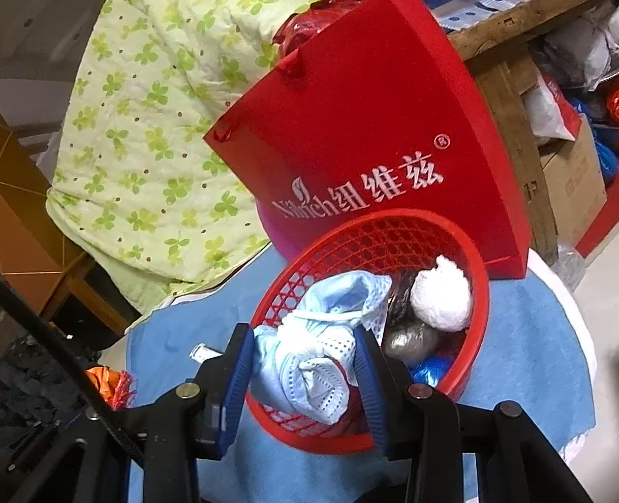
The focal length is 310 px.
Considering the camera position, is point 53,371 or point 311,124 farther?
point 53,371

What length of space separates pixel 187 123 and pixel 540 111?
1.138 m

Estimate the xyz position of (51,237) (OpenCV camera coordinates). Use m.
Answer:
(-1.165, -0.063, 1.052)

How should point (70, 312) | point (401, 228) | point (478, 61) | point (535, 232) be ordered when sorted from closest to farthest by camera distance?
point (401, 228)
point (478, 61)
point (535, 232)
point (70, 312)

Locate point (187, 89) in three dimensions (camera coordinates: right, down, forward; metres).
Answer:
(-0.458, -0.618, 1.002)

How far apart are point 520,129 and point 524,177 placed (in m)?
0.094

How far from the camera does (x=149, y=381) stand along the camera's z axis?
30.12 inches

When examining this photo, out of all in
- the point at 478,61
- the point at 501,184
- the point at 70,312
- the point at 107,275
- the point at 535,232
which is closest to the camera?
the point at 501,184

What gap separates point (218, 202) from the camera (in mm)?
1126

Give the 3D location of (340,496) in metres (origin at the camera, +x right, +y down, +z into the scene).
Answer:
(0.035, 0.260, 0.255)

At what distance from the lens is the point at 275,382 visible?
10.9cm

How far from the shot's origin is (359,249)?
1.179 feet

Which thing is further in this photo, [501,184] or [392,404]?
[501,184]

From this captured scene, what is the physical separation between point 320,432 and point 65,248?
4.671ft

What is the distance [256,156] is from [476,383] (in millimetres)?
352

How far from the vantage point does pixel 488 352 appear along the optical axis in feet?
0.909

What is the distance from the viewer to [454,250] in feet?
0.820

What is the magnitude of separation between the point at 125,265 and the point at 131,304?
20.8 cm

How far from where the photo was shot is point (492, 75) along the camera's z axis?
391 mm

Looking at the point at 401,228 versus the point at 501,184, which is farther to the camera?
the point at 401,228

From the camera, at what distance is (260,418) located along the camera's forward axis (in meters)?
0.232

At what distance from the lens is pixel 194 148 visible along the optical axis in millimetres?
1092

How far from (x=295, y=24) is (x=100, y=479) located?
0.529 m
